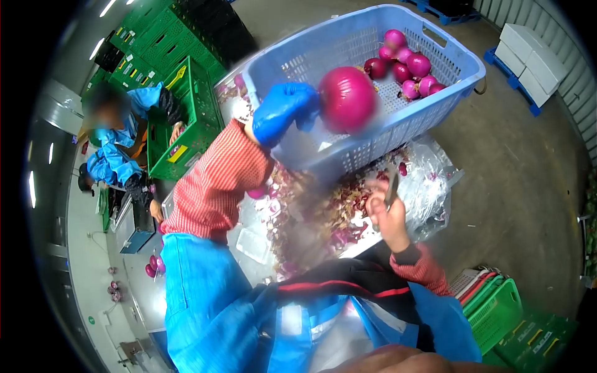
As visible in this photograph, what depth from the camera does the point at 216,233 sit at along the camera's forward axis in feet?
0.97

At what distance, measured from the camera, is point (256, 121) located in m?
0.23

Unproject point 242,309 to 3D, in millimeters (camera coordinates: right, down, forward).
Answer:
(-92, 148, 179)

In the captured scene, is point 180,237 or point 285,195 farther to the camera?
point 285,195

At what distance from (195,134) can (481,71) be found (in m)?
0.94

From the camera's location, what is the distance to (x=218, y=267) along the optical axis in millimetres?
211

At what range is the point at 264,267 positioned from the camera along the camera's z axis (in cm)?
60.1

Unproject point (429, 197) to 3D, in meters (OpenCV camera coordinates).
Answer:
(0.312, 0.035, 0.479)

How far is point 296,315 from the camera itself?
0.621 ft

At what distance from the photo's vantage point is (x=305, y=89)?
0.23m

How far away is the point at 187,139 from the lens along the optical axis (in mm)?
610

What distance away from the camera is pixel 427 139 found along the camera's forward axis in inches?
22.24

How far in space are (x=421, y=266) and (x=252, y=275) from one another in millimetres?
559

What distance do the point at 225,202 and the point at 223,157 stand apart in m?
0.07

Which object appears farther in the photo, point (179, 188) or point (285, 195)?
point (285, 195)

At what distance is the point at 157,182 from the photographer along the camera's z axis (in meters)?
0.91

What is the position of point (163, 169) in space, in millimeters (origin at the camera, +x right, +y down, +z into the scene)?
(-716, -70, 656)

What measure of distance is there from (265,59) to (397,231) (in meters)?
0.57

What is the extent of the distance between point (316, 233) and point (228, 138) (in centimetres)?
39.9

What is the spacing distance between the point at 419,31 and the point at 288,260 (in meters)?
0.87
